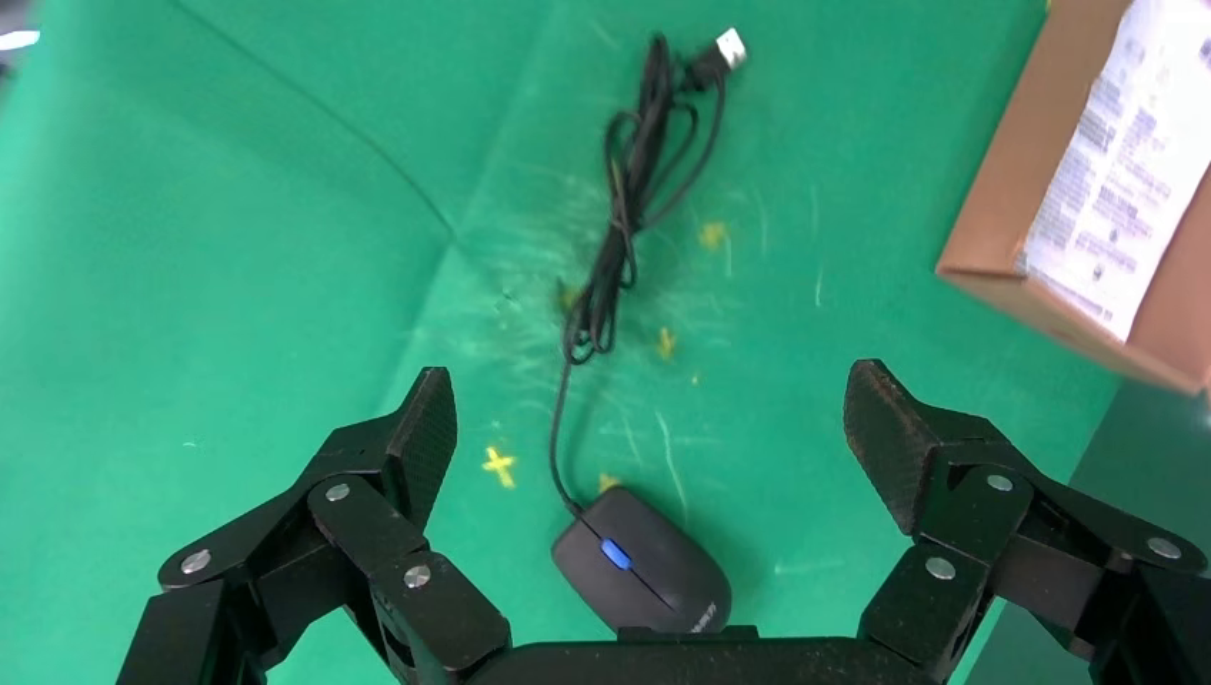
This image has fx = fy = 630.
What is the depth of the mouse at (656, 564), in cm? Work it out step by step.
True span ≈ 5.7 cm
Edge pixels: (605, 620), (685, 534)
Span in the image = √((685 − 605)² + (620 − 534)²) = 117 px
Depth = focal length × true span / span in the image = 630 × 5.7 / 117 = 30.7 cm
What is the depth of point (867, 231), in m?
0.335
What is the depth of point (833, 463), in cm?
36.0
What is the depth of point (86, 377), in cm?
23.6
